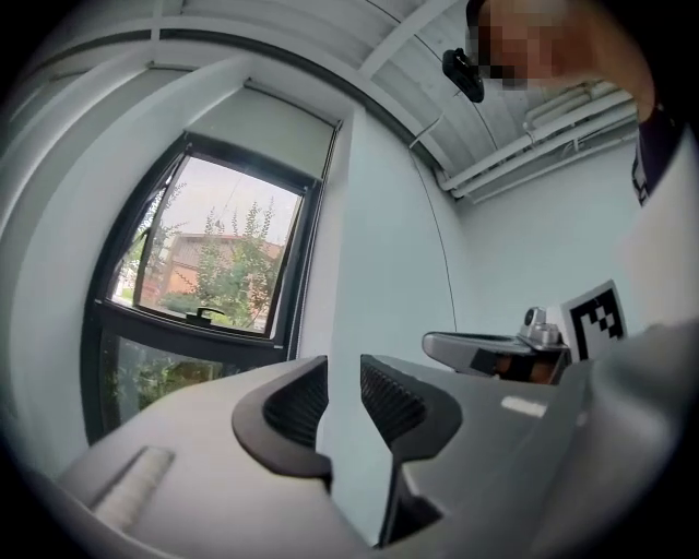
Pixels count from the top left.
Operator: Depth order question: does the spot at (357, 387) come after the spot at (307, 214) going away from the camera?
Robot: No
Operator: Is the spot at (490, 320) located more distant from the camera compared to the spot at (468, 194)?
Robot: No
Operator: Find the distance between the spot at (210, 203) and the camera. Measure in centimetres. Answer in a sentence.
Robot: The distance between the camera and the spot at (210, 203) comes out to 60.7 cm.
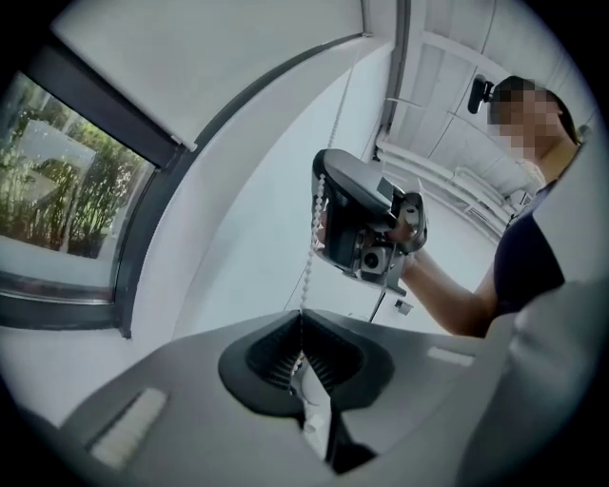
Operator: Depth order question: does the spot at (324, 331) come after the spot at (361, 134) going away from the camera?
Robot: No
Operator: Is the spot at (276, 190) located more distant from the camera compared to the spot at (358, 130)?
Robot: No
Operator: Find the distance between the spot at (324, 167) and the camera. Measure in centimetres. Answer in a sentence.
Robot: The distance between the camera and the spot at (324, 167) comes out to 10.7 cm.
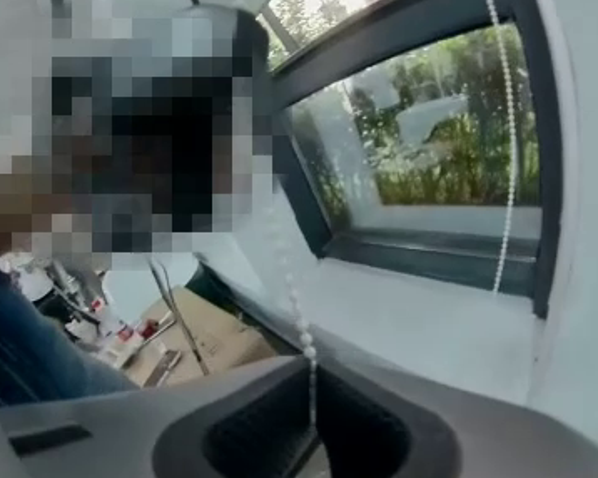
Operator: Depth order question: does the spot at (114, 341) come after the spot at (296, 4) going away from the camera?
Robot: Yes
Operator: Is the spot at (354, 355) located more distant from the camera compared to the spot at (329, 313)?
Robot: No
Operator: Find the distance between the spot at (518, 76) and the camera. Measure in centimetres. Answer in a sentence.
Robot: The distance between the camera and the spot at (518, 76) comes out to 36.1 cm.
